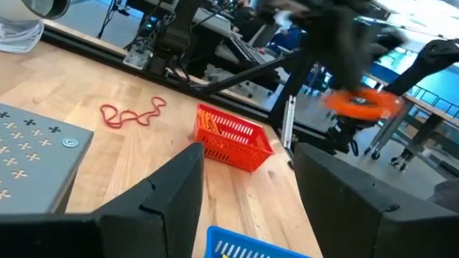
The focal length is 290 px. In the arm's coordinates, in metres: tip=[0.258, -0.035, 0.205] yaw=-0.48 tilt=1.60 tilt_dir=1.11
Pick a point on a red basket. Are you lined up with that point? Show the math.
Red basket: pixel (238, 147)
Where the gripper would land if lowered straight down: below the picture
Error right in the picture ~ 0.086 m
Error up in the picture ~ 0.364 m
Picture right, in the arm's axes = (cos(yaw), sin(yaw)) = (cos(-0.48), sin(-0.48)) = (0.887, -0.462)
Picture up, in the arm's axes = (-sin(yaw), cos(yaw)) = (0.462, 0.887)
Move = error right * picture right + error up * picture up = 0.086 * (0.887, -0.462) + 0.364 * (0.462, 0.887) = (0.244, 0.283) m
Goal = tip + move = (0.258, -0.035) + (0.244, 0.283) = (0.502, 0.248) m
Distance to move = sqrt(0.244**2 + 0.283**2) = 0.374 m
Lined up (within 0.02 m)? 0.374 >= 0.02, so no
